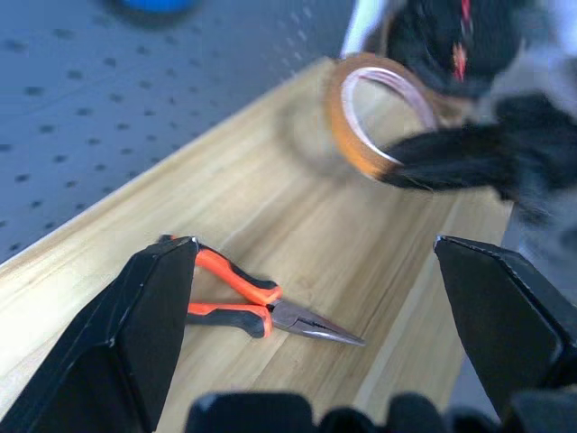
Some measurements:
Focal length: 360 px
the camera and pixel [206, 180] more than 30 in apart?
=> No.
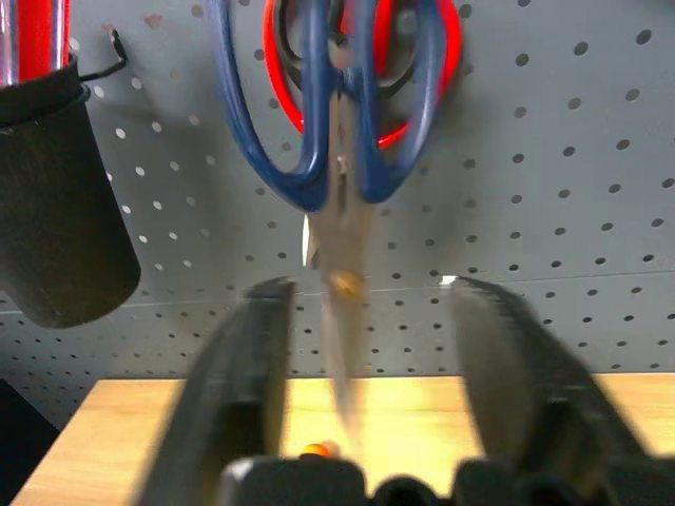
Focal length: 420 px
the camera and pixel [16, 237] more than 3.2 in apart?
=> Yes.
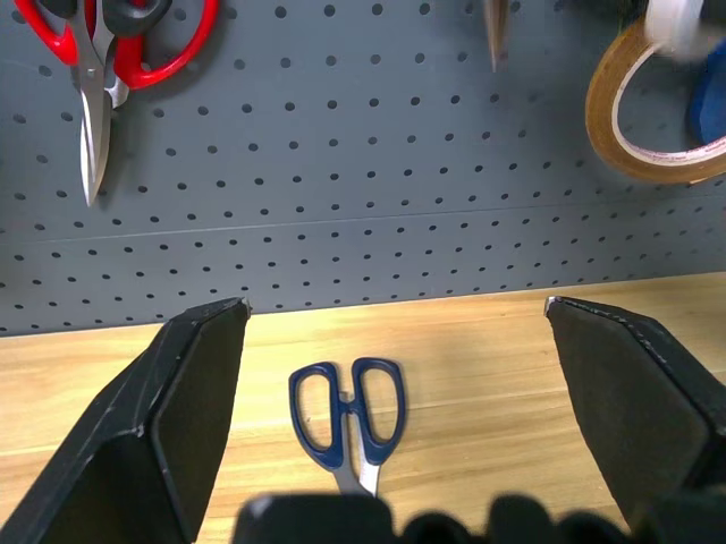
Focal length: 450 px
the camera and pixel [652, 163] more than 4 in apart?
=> Yes.
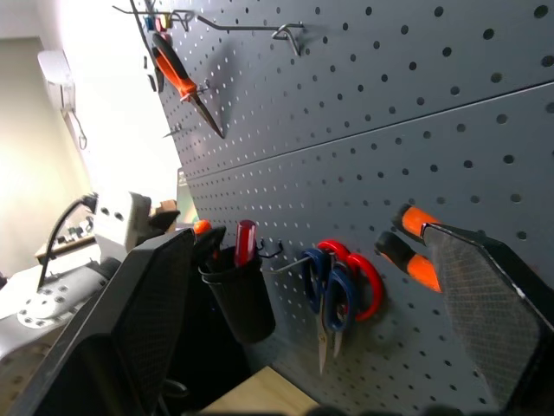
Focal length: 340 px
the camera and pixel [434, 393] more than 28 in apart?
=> No.
